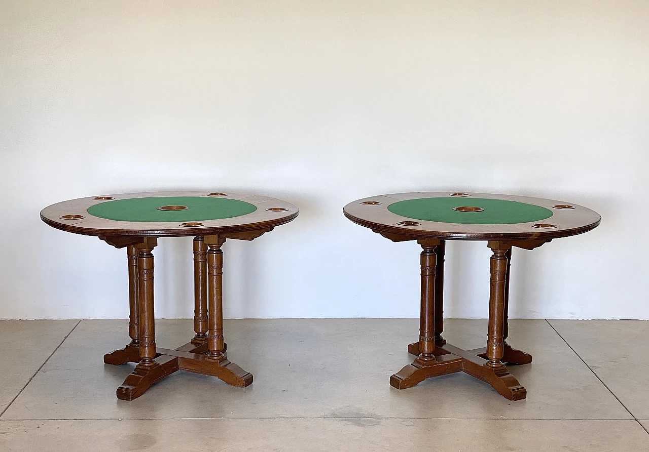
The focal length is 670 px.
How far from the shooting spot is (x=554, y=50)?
4.07m

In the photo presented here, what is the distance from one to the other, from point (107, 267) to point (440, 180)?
219 cm

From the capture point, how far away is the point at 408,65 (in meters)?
4.08

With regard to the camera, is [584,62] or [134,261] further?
[584,62]

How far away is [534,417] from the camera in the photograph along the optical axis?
2.97 metres

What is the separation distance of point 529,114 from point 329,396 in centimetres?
218

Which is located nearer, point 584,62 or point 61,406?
point 61,406

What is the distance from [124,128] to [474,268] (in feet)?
7.82

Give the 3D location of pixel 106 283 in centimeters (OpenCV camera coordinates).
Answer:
(-141, 37, 430)

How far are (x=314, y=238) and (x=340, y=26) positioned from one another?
4.35 ft

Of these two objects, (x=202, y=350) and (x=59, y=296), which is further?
(x=59, y=296)

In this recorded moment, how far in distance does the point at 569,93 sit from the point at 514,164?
1.77 feet

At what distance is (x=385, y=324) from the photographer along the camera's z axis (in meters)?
4.24

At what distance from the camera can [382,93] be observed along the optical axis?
410 centimetres

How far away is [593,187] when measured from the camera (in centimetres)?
423

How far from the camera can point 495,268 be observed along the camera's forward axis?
313cm

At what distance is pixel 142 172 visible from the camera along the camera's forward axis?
4.17 meters

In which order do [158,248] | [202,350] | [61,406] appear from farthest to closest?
[158,248]
[202,350]
[61,406]

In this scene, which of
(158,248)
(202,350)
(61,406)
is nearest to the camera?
(61,406)

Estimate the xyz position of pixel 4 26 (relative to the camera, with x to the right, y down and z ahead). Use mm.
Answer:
(-1918, -1197, 4000)

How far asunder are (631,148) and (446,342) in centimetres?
172

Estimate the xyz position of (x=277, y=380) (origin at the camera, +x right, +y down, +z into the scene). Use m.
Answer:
(-0.24, 0.78, 3.36)

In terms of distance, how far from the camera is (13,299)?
429 centimetres
